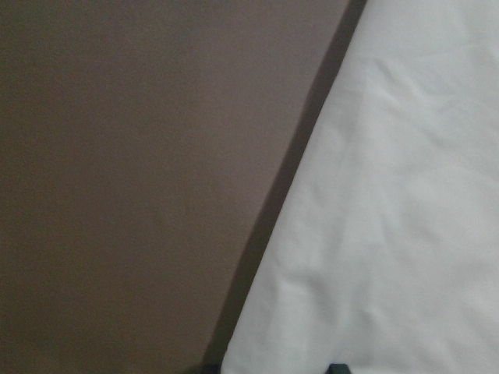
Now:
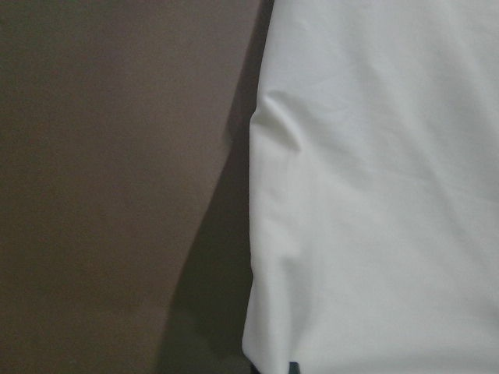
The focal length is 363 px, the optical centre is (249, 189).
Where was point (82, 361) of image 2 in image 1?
out of view
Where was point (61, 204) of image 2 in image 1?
[110, 202]
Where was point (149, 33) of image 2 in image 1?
[235, 12]
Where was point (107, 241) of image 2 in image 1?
[157, 252]
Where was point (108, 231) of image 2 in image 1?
[160, 240]
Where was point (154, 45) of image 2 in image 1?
[239, 27]
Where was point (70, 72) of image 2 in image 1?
[140, 48]
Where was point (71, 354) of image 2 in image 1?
out of view
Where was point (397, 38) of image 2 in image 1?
out of view
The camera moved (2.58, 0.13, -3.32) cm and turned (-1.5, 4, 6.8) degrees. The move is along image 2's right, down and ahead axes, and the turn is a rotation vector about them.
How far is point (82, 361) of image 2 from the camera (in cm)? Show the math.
Same point in image 1: out of view, so can't triangulate
Depth ~ 17.6 cm
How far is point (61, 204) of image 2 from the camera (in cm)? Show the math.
Same point in image 1: (110, 202)
Lens distortion: small
Corrected for the turn = (110, 202) rotated by (1.5, -4, -6.8) degrees = (82, 211)
Disparity in x = 82 - 61 = 21 px
Pixels from centre = 82 - 249 = -167 px
Depth = (focal length * move right - pixels from centre * move ahead) / disparity = (363 * 2.58 - (-167) * (-3.32)) / 21 = (936.54 - 554.44) / 21 = 382.1 / 21 = 18.2 cm
